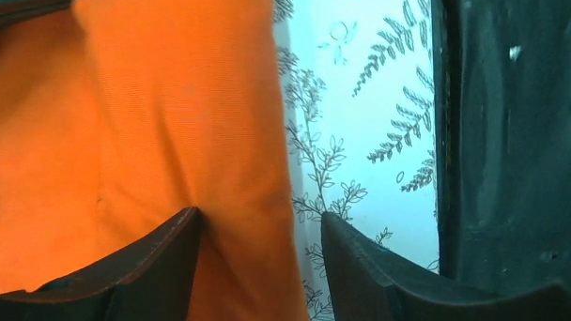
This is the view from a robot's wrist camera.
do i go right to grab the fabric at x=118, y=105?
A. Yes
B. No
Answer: B
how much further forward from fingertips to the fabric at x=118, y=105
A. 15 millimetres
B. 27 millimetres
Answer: B
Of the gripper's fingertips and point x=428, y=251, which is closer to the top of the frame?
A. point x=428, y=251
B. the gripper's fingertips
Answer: B
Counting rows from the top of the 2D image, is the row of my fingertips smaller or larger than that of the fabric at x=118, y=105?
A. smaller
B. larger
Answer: B
